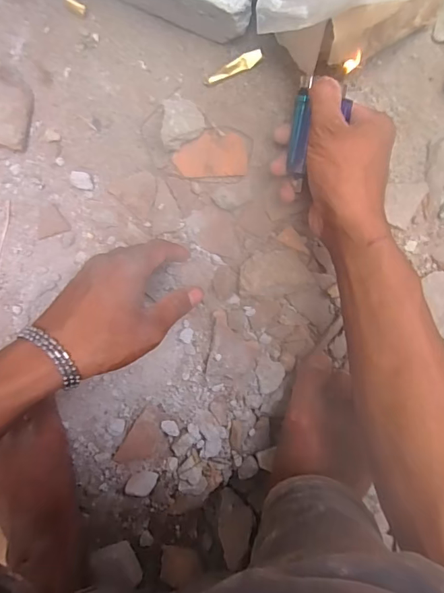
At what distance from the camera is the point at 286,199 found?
371mm

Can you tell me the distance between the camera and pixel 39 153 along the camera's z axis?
1.325 feet

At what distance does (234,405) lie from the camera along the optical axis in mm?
463

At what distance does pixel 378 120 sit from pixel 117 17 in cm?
25.9

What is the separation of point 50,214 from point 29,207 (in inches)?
0.82

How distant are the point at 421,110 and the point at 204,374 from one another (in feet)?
1.123

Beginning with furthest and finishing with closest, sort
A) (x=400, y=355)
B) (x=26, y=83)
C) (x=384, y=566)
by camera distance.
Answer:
(x=26, y=83) > (x=400, y=355) > (x=384, y=566)

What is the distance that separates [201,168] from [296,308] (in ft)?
0.566

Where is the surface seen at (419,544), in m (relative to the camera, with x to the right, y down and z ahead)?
(0.128, 0.161, 0.292)

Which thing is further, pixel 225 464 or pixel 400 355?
pixel 225 464

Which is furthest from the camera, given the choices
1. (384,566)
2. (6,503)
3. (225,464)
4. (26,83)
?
(225,464)

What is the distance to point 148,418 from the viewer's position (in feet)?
1.513

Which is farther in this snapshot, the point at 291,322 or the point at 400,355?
the point at 291,322

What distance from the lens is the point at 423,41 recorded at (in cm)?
39.0

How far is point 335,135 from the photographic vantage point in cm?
31.1

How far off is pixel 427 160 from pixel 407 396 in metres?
0.256

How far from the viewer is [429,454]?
0.282 m

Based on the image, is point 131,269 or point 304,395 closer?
point 131,269

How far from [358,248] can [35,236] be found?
1.009 feet

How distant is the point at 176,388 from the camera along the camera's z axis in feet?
1.518

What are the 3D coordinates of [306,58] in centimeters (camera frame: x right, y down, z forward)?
(6.9, -19.4, 33.6)

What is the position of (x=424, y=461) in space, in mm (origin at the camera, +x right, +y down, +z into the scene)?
(129, 105, 284)

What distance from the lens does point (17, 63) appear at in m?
0.376
